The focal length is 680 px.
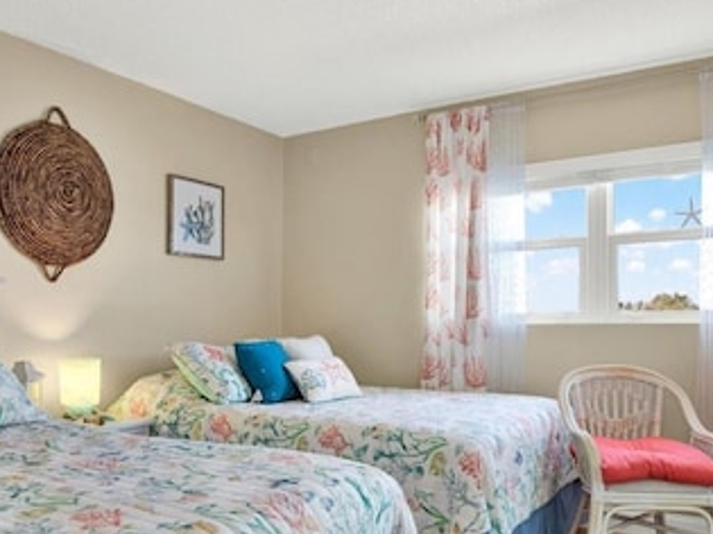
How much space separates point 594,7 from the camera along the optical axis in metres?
3.08

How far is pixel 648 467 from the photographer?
2.81m

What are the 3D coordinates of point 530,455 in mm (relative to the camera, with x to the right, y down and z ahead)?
(734, 814, 2878)

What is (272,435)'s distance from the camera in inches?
112

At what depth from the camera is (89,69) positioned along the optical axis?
3.52 metres

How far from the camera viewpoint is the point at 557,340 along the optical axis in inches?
154

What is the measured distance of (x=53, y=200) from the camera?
324 centimetres

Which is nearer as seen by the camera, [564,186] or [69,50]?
[69,50]

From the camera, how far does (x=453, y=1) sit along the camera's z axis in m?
2.97

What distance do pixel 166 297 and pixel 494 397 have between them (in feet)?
6.33

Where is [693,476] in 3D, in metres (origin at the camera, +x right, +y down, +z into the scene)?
(1.36, 0.86, 2.78)

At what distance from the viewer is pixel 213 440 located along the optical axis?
9.82 feet

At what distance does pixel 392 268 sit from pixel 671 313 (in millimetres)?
1619

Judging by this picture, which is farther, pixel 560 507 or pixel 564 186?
pixel 564 186

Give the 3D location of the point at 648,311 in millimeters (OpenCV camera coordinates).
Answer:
(1545, 255, 3752)

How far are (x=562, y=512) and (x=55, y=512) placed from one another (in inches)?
107

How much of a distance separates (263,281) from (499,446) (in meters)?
2.50

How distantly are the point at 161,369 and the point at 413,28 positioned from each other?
2.24 m

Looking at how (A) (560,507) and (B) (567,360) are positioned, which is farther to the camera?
(B) (567,360)

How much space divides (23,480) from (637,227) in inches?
132

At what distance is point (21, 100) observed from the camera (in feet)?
10.3

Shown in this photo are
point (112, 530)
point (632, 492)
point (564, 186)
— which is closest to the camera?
point (112, 530)

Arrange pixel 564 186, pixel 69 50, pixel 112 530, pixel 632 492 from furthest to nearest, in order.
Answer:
1. pixel 564 186
2. pixel 69 50
3. pixel 632 492
4. pixel 112 530
